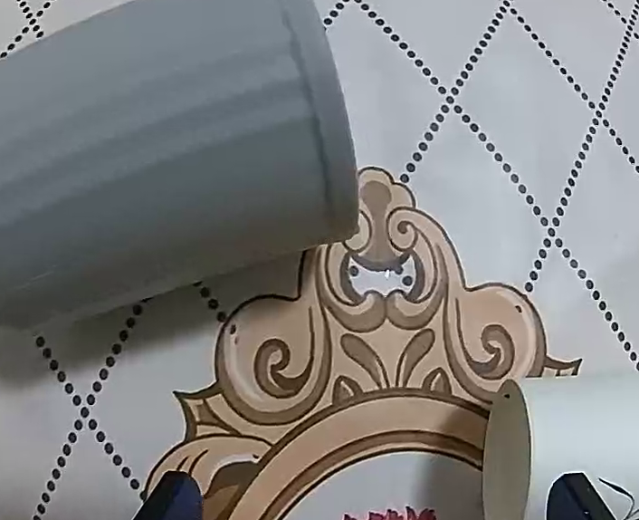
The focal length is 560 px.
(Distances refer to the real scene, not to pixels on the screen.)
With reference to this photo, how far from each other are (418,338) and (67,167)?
122 millimetres

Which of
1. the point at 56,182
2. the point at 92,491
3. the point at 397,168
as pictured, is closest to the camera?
the point at 56,182

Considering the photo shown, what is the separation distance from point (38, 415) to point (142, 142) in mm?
110

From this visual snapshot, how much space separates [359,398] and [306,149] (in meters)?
0.091

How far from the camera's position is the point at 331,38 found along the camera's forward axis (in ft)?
0.677

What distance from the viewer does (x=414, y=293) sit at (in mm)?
186

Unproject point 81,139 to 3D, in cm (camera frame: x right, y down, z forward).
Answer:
(-5.1, -2.7, 11.0)

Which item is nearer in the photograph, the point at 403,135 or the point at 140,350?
the point at 140,350

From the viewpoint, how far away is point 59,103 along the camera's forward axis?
110mm

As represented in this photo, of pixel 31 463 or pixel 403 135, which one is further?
pixel 403 135

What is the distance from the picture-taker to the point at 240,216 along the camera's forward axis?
12.5 cm

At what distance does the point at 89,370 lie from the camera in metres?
0.172

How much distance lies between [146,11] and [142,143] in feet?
0.113

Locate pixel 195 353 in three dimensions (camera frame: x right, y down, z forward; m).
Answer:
(-0.041, 0.030, 0.176)

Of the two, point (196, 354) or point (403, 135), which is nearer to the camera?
point (196, 354)

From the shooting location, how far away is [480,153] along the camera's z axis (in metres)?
0.200

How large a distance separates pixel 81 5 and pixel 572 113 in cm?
20.9

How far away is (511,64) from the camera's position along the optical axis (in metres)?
0.211

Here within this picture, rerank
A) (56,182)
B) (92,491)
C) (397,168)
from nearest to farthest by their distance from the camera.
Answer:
(56,182), (92,491), (397,168)

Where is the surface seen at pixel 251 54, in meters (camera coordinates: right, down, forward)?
(-0.015, -0.044, 0.112)

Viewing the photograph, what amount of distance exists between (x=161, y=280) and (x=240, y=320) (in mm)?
46

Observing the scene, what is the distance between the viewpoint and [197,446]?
0.170 metres

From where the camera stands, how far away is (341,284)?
184mm
